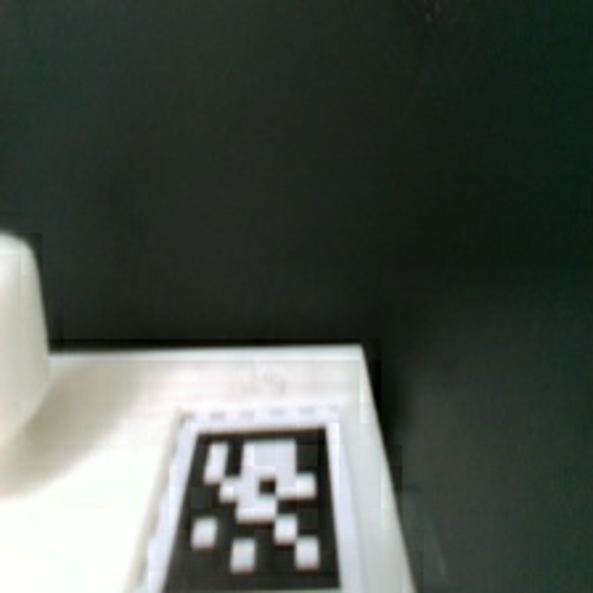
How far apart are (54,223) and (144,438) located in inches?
1.28

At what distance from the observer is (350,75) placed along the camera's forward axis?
7.5 centimetres

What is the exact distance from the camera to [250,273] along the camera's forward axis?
0.267 feet

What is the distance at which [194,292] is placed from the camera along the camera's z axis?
3.23 inches

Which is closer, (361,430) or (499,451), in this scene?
(361,430)

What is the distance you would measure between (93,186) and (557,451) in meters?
0.098

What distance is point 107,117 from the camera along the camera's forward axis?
76 mm

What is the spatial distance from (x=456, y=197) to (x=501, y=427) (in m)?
0.031

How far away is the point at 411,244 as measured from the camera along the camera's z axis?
0.264ft

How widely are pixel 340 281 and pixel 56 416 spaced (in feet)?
0.168

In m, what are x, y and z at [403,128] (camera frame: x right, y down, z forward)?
(0.019, -0.017, 0.076)

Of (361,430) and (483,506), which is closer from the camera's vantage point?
(361,430)

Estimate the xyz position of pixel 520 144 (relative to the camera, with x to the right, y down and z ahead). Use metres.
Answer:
(0.040, -0.015, 0.077)

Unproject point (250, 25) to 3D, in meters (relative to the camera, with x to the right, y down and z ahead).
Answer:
(-0.009, -0.026, 0.073)

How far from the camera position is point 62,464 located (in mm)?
63

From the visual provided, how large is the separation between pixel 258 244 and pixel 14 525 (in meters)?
0.045

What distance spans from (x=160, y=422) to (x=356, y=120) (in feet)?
0.147

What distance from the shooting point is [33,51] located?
0.074 m

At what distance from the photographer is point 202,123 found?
7.6 cm

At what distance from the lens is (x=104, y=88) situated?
0.075 metres
